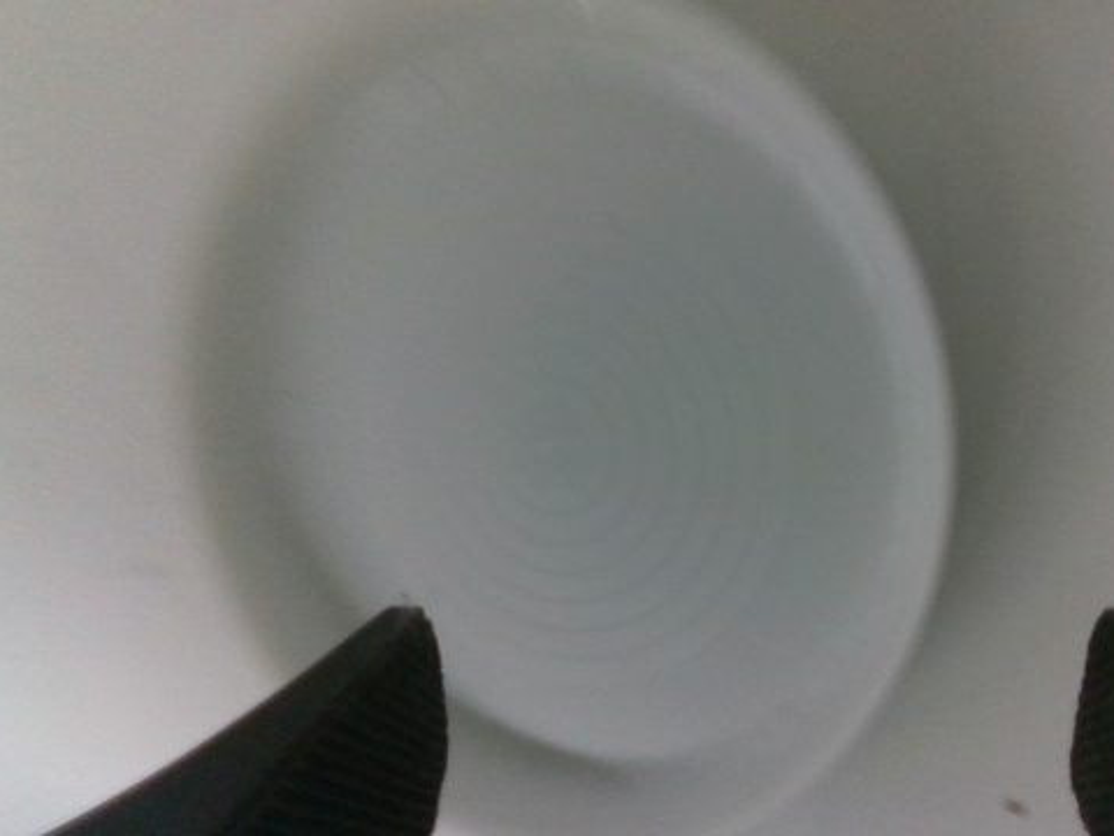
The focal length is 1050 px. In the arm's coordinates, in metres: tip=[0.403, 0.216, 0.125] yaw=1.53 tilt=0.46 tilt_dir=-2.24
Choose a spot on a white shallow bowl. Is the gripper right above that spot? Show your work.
White shallow bowl: at (574, 384)
Spot straight below the gripper: (936, 519)
Error right in the image ≈ -0.086 m
Error up in the image ≈ 0.027 m
Image right, in the arm's axes = (cos(yaw), sin(yaw)) = (cos(1.53), sin(1.53)) = (0.041, 0.999)
Image up, in the arm's axes = (-sin(yaw), cos(yaw)) = (-0.999, 0.041)
Move = error right * image right + error up * image up = -0.086 * (0.041, 0.999) + 0.027 * (-0.999, 0.041) = (-0.030, -0.085) m
Target = tip + move = (0.403, 0.216) + (-0.030, -0.085) = (0.373, 0.131) m
Length of the move = sqrt((-0.030)^2 + (-0.085)^2) = 0.090 m
Lined up (within 0.02 m)? 0.090 >= 0.02, so no
